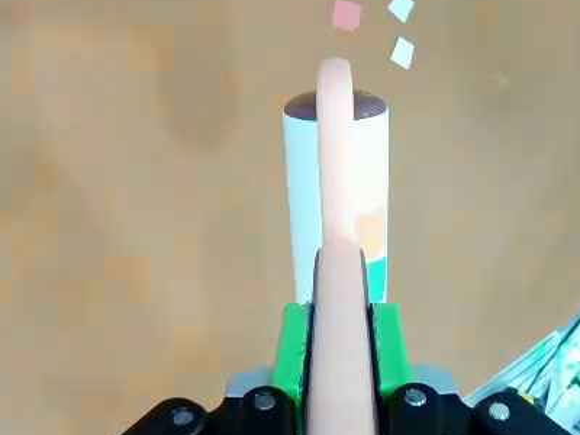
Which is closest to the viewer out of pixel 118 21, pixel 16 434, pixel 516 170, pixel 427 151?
pixel 118 21

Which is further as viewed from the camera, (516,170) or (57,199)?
(516,170)

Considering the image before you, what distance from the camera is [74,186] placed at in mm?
309

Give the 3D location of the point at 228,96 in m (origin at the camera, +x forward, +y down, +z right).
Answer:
(0.343, -0.080, -0.042)

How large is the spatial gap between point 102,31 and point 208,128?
95mm

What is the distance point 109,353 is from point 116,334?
16mm

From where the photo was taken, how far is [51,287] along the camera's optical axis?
1.044 ft

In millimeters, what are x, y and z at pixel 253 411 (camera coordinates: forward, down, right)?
(107, 41, -8)

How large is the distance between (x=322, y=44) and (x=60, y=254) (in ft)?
0.759

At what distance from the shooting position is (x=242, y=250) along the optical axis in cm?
38.2

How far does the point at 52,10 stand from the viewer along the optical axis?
0.271m

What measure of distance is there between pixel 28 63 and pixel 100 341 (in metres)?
0.190

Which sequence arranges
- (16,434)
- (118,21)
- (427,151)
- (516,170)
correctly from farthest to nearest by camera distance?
1. (516,170)
2. (427,151)
3. (16,434)
4. (118,21)

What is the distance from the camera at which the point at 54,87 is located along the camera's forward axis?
286 mm

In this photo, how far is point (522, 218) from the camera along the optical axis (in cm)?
54.7

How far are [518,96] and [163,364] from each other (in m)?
0.415

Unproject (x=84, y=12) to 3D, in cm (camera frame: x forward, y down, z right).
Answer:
(28.0, -11.9, -12.4)

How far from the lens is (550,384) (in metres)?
0.880

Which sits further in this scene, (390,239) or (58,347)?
(390,239)

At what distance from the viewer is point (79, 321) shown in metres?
0.334

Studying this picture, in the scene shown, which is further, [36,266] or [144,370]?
[144,370]

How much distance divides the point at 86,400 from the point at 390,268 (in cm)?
27.9

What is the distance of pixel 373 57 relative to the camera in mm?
389
